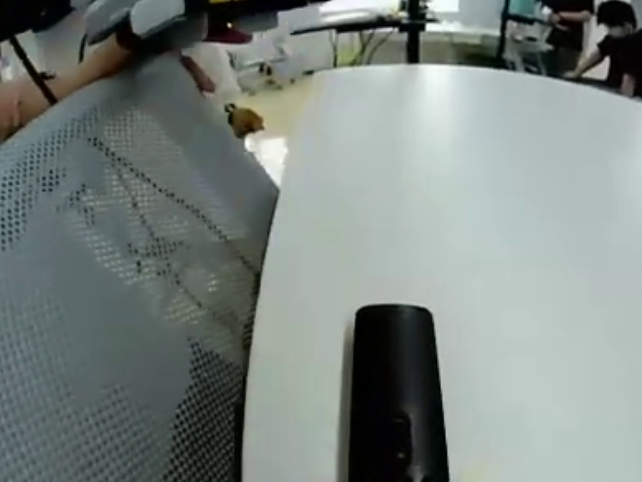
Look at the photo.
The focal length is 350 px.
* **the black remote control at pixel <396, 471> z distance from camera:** 3.6 in
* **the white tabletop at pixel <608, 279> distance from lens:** 6.4 in
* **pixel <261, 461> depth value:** 4.7 in
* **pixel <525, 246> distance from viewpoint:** 7.7 in
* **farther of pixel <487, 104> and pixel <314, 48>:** Pixel <314, 48>
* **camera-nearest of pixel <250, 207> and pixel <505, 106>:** Pixel <250, 207>
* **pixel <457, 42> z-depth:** 73.5 in
